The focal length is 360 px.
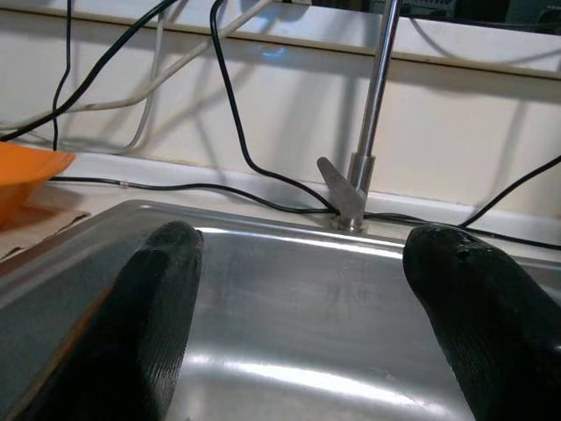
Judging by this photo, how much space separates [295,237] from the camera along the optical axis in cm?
39.0

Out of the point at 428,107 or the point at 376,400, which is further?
the point at 428,107

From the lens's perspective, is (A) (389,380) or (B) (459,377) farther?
(A) (389,380)

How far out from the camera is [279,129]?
464mm

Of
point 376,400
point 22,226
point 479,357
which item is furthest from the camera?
point 376,400

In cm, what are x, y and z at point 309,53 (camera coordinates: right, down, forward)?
(3.4, -18.9, 43.6)

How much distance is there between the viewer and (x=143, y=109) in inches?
18.43

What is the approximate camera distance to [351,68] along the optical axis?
0.437 metres

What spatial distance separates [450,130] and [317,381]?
1.153ft

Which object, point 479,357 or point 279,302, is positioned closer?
point 479,357

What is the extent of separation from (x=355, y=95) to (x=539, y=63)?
0.667 feet

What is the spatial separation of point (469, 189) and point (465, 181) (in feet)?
0.046

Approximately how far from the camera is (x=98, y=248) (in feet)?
1.016

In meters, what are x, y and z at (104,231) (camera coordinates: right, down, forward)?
(-0.172, 0.027, 0.332)

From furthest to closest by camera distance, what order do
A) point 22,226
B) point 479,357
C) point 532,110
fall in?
point 532,110
point 22,226
point 479,357

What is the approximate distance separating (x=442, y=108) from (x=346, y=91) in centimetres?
12.3

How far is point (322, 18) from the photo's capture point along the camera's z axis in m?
0.397

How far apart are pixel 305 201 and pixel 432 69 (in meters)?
0.227

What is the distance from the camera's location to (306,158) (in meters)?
0.472

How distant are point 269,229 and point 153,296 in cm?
33.0

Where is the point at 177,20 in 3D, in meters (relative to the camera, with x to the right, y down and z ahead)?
(-0.124, -0.216, 0.407)

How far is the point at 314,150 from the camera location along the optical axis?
0.468 meters

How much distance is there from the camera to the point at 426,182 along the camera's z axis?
0.468 metres
